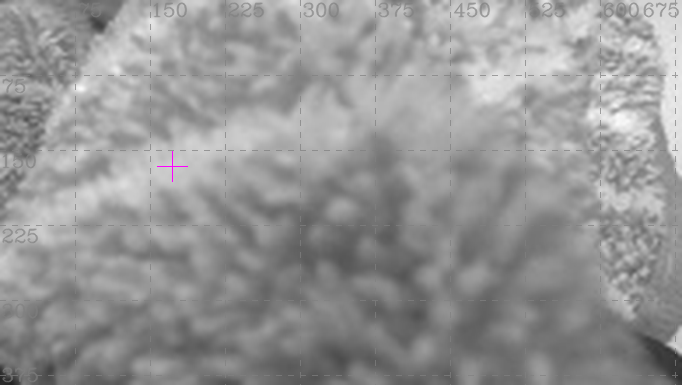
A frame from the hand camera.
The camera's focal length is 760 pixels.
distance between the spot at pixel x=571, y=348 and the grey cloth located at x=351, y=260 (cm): 1.9
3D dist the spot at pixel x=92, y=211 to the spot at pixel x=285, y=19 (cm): 2.7
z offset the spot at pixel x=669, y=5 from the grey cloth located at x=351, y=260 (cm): 15.8
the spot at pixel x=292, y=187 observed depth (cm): 6.5
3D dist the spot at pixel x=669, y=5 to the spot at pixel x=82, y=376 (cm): 20.2
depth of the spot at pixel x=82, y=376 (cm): 6.2
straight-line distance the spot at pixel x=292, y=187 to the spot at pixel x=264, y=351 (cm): 1.4
